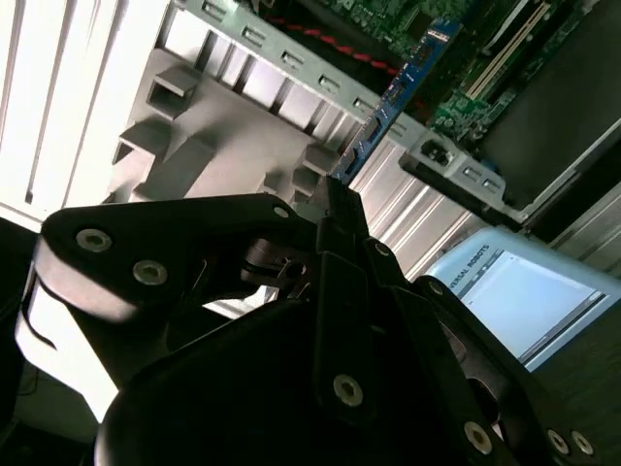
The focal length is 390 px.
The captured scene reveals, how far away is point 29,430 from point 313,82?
2.640 meters

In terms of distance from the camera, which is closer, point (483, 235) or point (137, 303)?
point (137, 303)

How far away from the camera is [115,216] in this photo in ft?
0.268

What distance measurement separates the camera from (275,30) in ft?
0.619

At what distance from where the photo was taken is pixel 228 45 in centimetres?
35.0

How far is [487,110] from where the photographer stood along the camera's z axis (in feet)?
1.159

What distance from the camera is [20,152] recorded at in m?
0.416

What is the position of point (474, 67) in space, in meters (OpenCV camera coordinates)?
(0.142, -0.139, 0.326)

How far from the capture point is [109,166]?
419mm

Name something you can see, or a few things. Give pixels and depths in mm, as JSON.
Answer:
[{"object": "green motherboard", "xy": [474, 59], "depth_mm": 282}, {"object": "ram", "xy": [398, 92], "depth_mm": 164}]

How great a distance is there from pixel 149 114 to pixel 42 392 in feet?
6.814

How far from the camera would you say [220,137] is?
389mm

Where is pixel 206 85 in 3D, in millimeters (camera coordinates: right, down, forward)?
(-98, -137, 364)

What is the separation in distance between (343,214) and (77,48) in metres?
0.355

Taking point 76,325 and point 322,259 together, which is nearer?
point 76,325

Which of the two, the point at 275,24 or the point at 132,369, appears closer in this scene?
the point at 132,369

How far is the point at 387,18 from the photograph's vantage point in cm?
31.9

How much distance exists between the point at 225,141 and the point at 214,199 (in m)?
0.305
